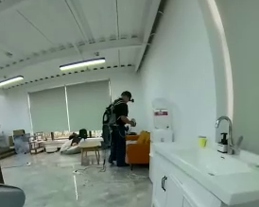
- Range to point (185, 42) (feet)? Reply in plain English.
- Roughly 5.9 ft from the viewpoint.
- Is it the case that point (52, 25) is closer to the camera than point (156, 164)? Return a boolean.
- false
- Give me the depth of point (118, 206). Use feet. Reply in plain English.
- Point (118, 206) sits about 4.6 ft away.
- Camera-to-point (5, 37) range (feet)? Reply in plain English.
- Maybe 7.4 ft.
